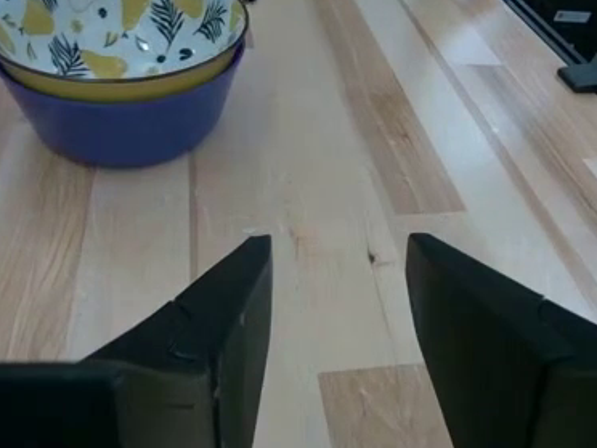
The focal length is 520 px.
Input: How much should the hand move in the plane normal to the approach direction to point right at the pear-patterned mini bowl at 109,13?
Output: It's 4.4 inches to the left and 1.6 inches up in the gripper's frame.
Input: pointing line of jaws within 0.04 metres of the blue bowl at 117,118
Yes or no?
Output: no
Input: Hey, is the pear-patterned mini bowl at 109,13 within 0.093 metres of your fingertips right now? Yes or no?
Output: no
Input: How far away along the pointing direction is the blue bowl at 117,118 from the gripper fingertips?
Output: Looks like 4.6 inches.
